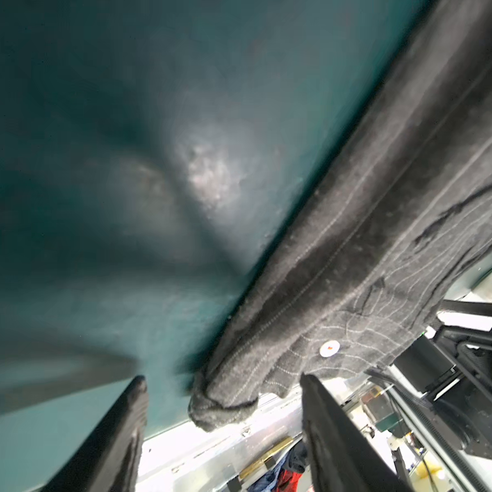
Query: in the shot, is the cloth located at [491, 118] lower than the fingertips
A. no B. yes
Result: A
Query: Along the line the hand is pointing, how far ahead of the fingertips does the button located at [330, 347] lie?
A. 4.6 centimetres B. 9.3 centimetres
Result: A
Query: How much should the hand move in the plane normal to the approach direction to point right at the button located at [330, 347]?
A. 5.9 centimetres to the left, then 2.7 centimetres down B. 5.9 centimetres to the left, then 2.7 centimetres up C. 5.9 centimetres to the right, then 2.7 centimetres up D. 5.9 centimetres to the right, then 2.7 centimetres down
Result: D
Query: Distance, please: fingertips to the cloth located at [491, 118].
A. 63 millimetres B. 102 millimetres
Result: B
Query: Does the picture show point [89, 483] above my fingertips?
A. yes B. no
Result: B
